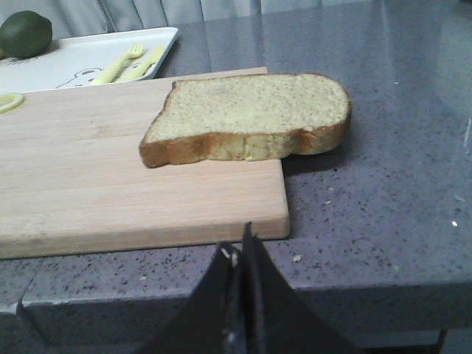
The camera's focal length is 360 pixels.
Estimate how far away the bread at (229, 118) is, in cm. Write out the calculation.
True size ~ 13.9 cm
Endpoints: (151, 124), (350, 111)
Size in pixels = sqrt((350 - 151)**2 + (124 - 111)**2) = 199 px
Distance from the camera = focal length * true size / size in pixels = 360 * 13.9 / 199 = 25.1 cm
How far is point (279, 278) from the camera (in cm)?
8.8
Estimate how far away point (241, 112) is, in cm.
26.3
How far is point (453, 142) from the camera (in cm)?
25.8
